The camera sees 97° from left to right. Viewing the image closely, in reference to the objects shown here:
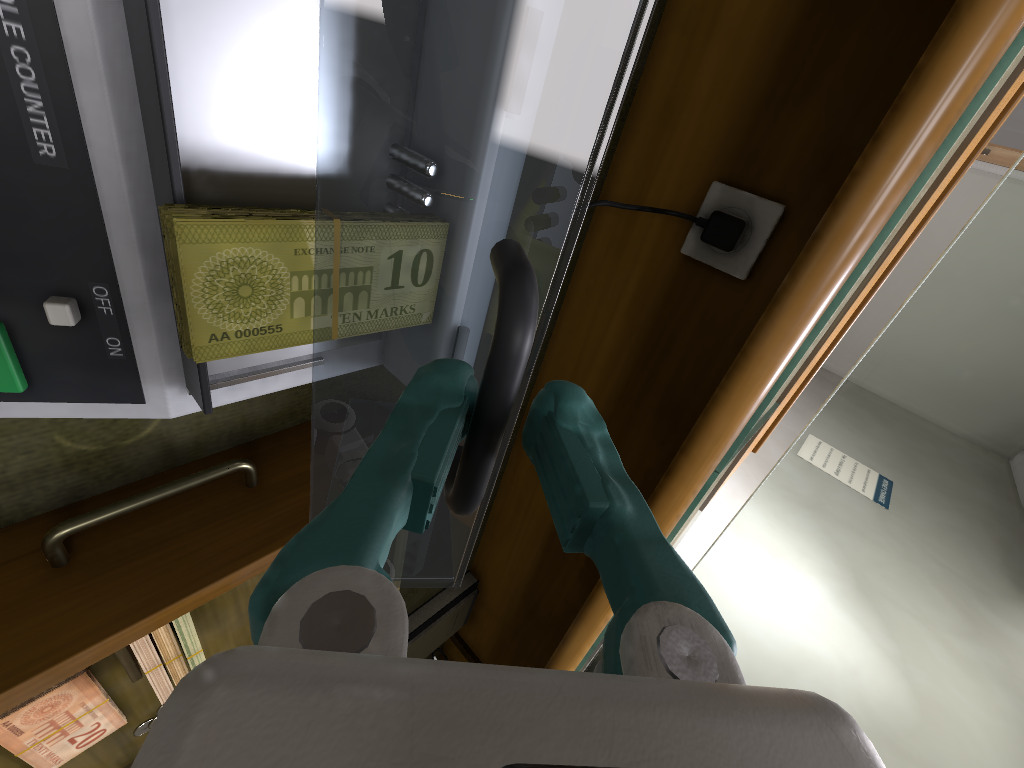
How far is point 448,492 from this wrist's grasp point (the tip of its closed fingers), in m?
0.03

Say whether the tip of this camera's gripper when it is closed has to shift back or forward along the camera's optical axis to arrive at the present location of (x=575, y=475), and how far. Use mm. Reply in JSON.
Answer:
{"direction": "back", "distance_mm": 27}

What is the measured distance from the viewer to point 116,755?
512 millimetres

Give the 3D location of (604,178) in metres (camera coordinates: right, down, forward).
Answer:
(0.123, -0.273, 0.598)

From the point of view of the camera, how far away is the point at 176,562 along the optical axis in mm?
319

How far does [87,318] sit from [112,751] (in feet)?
1.94

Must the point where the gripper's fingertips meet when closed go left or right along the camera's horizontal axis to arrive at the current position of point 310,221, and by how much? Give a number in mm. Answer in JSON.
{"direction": "left", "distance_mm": 85}

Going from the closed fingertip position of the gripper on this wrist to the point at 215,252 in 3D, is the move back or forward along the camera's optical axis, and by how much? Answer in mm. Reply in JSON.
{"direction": "forward", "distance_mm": 55}

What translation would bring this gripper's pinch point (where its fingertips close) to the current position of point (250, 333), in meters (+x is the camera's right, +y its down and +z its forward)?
(-0.116, -0.029, 0.083)

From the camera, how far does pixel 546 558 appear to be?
87.8 cm

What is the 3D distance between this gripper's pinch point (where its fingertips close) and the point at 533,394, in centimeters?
66.8

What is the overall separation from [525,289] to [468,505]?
0.06 m

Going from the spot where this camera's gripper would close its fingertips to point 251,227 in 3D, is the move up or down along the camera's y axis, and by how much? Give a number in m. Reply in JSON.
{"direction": "up", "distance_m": 0.069}

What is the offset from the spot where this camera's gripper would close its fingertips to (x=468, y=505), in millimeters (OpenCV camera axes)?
(-9, 27, -1)

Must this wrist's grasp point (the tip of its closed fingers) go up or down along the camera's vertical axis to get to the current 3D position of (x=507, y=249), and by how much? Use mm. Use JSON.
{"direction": "up", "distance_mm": 37}

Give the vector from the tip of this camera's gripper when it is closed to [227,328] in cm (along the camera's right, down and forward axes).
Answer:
(-12.2, -3.0, 7.5)

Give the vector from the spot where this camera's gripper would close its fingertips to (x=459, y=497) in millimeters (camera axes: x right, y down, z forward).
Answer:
(-11, 25, -1)

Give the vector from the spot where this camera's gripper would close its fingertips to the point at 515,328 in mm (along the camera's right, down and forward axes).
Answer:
(4, -17, -28)

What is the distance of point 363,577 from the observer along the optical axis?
0.06m
